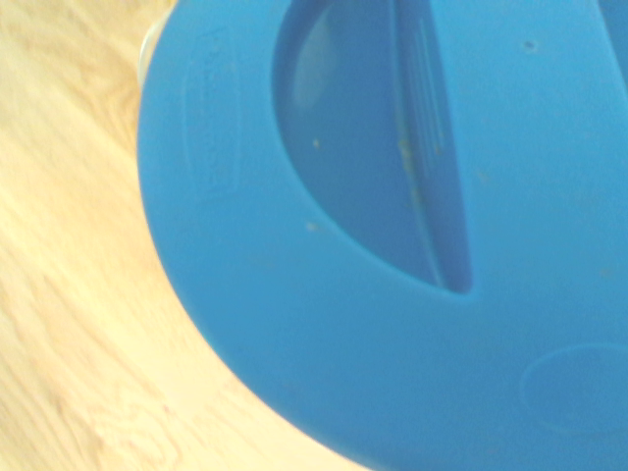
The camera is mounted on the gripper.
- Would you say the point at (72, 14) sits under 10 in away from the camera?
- No
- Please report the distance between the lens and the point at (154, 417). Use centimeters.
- ~41.4 cm
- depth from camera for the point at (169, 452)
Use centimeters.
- ~41.2 cm
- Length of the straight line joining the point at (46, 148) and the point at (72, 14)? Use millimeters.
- ~107 mm
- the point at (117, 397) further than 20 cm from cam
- Yes
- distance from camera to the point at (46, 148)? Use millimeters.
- ~439 mm
